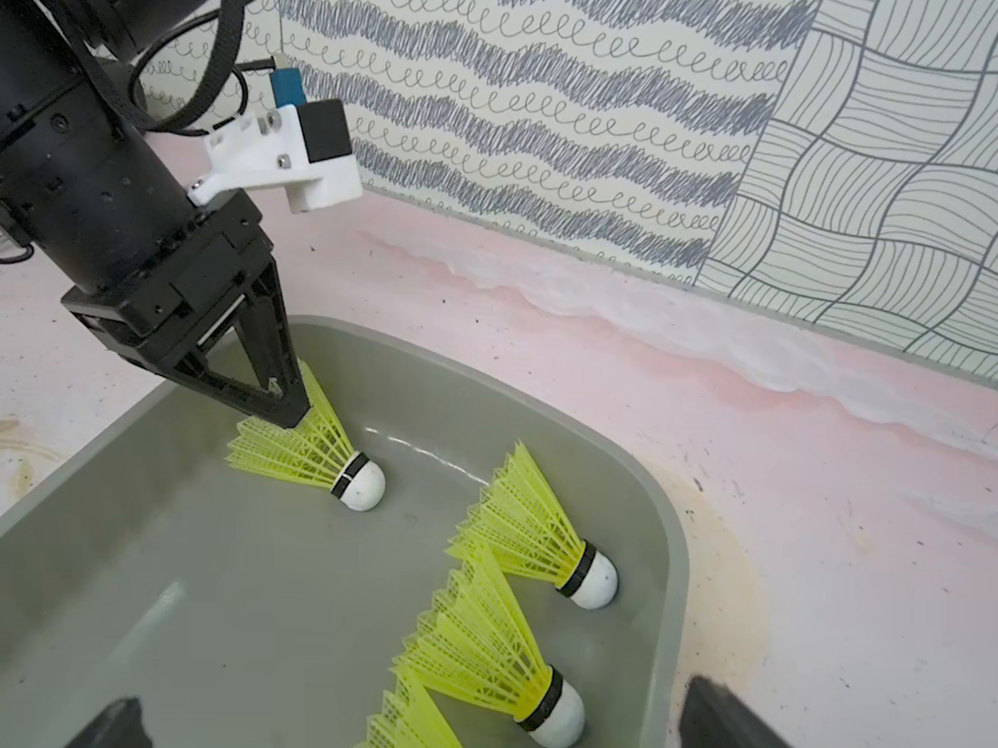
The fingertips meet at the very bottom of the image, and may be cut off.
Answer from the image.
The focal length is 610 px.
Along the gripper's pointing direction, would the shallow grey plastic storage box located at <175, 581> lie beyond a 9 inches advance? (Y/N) N.
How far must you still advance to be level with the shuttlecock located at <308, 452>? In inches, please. 8.1
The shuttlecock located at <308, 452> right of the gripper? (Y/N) N.
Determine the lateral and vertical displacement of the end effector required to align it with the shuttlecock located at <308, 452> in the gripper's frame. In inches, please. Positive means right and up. -2.2, -3.4
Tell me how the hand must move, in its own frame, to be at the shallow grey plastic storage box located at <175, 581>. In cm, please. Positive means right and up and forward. -11.8, -12.9, 16.3
